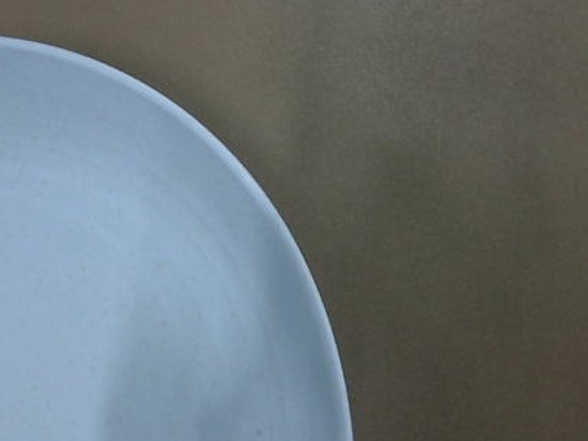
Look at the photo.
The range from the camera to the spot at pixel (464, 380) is 186 millimetres.
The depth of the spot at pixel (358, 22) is 209 millimetres.
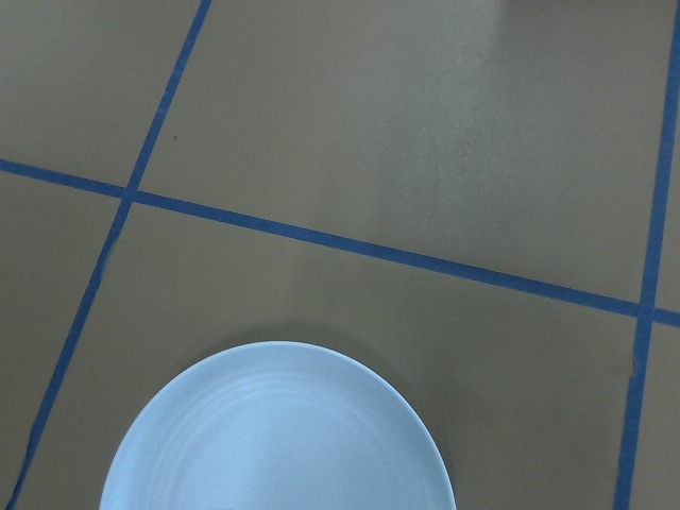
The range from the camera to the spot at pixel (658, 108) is 380 millimetres.
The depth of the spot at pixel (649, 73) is 388 millimetres.
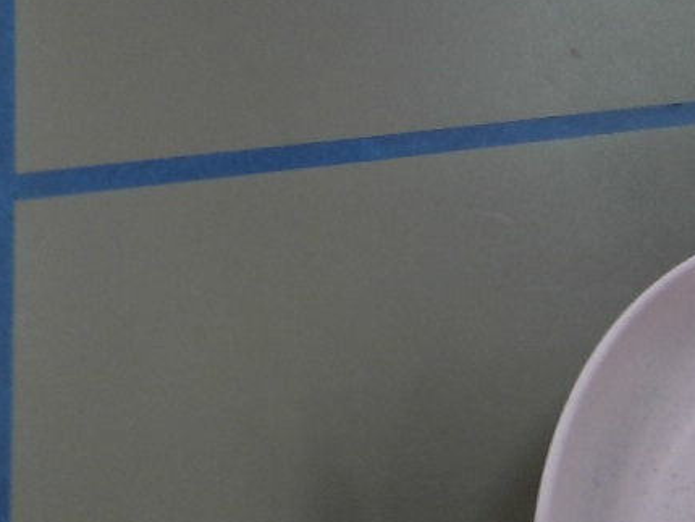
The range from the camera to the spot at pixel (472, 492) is 213 millimetres.
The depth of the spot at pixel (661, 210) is 257 millimetres.
